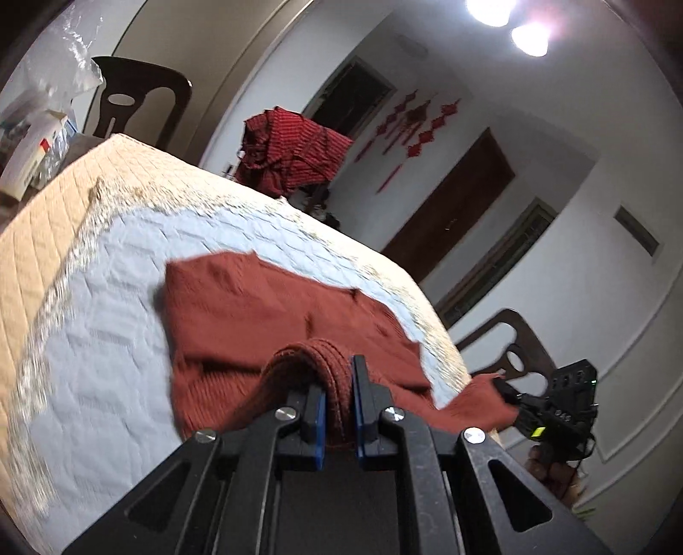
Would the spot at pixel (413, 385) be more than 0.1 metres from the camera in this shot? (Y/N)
Y.
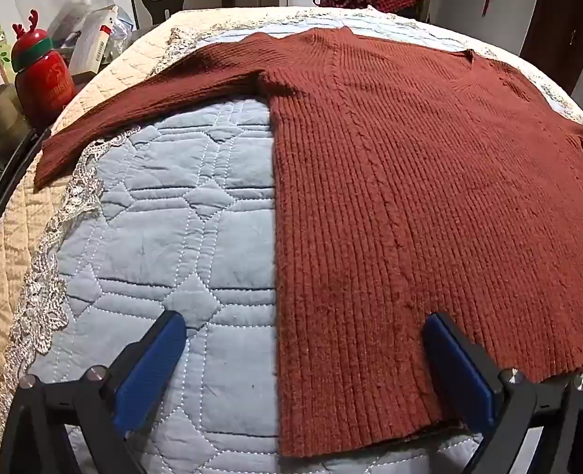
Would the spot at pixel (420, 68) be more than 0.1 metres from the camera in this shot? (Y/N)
Y.
